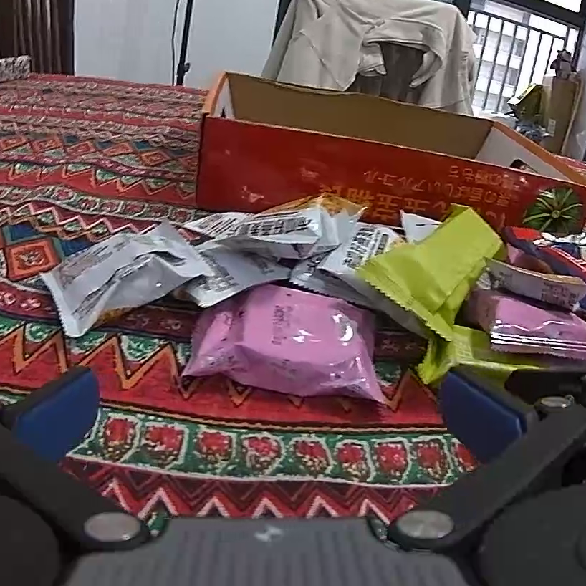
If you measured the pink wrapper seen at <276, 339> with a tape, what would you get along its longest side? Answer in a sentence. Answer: Physically, the pink wrapper seen at <276, 339> is about 8.2 centimetres in length.
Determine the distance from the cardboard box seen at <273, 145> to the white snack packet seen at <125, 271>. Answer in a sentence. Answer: The direct distance between the cardboard box seen at <273, 145> and the white snack packet seen at <125, 271> works out to 16.3 centimetres.
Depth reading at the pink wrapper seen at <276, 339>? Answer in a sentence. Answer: Along the camera's viewing axis, the pink wrapper seen at <276, 339> is 23.3 centimetres out.
